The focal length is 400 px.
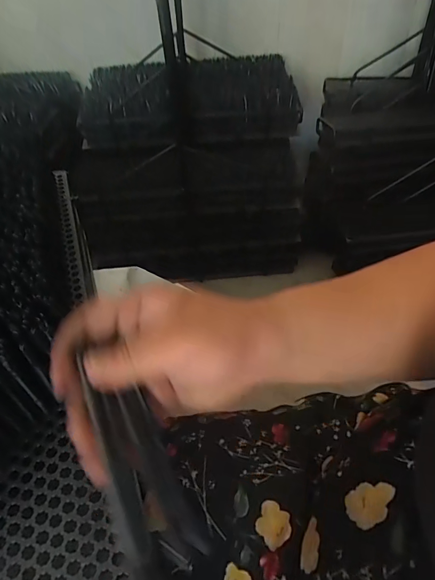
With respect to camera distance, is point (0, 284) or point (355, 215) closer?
point (0, 284)

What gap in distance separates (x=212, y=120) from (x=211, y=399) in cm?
94.8

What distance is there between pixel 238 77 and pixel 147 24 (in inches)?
10.61

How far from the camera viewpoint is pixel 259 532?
0.353 meters

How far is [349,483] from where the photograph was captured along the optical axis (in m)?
0.304

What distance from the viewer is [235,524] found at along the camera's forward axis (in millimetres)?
361

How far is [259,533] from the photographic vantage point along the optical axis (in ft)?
1.156

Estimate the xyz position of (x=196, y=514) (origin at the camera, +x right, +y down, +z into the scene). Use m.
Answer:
(-0.020, 0.210, 0.371)

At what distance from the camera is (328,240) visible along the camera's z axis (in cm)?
114.6

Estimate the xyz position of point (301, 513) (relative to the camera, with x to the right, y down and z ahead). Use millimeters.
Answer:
(73, 194, 343)

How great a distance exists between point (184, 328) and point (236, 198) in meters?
0.827

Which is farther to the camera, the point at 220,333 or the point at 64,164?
the point at 64,164

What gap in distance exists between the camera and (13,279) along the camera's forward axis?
0.315 metres

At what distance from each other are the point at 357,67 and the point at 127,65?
2.288 ft

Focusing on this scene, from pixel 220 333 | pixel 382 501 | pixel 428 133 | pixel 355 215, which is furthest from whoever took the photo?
pixel 355 215

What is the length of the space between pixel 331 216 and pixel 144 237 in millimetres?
524

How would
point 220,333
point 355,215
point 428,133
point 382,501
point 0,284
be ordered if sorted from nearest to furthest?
point 220,333 < point 382,501 < point 0,284 < point 428,133 < point 355,215

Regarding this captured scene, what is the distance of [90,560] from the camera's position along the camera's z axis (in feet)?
0.797

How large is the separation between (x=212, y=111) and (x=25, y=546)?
101.1cm

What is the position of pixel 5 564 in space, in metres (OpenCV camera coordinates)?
(-0.131, 0.170, 0.245)

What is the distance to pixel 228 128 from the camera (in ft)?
3.464

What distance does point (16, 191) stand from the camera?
40.5 centimetres
